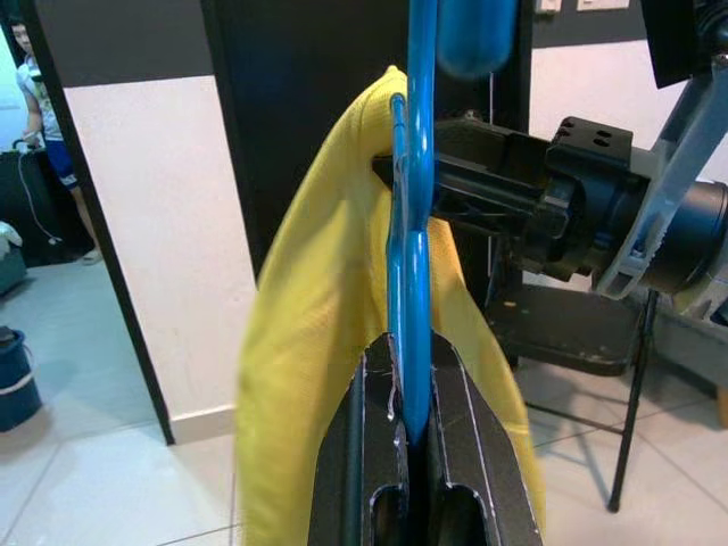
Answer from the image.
Distance from the spot at <444, 521> to the spot at <586, 247> (millimetres)? Number only.
134
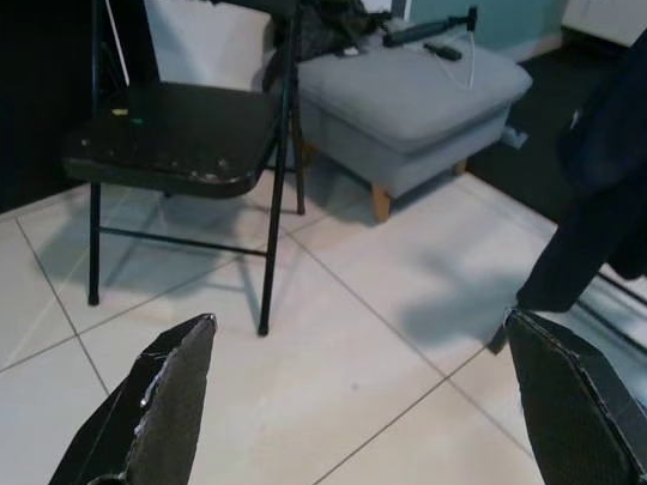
Distance from the spot at <375, 422> to the spot at <309, 452> (millimetres)? Number only.
130
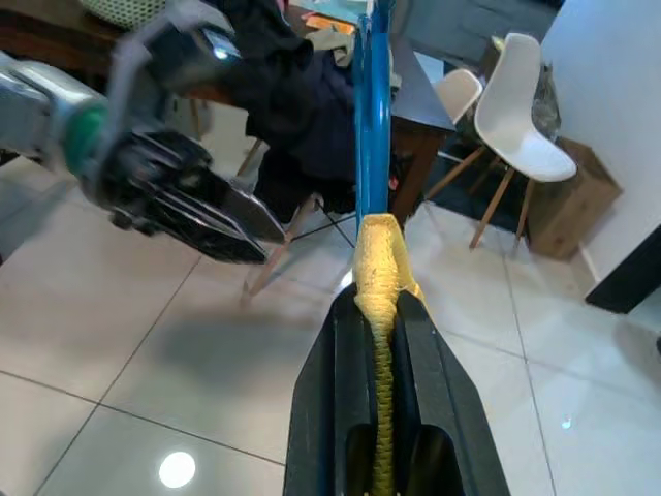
Distance from the spot at <384, 394> to the spot at <323, 109> (millimetres)? Number only.
671
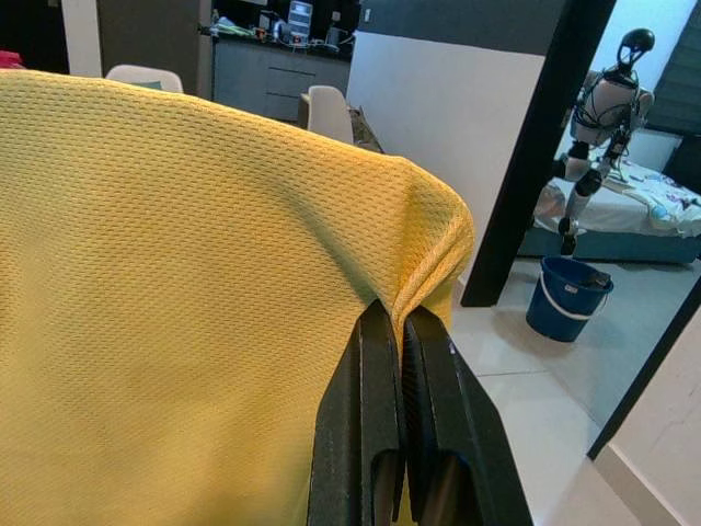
Distance from the spot at <115, 446> to the spot at <105, 128> (millimetres)? Number only.
87
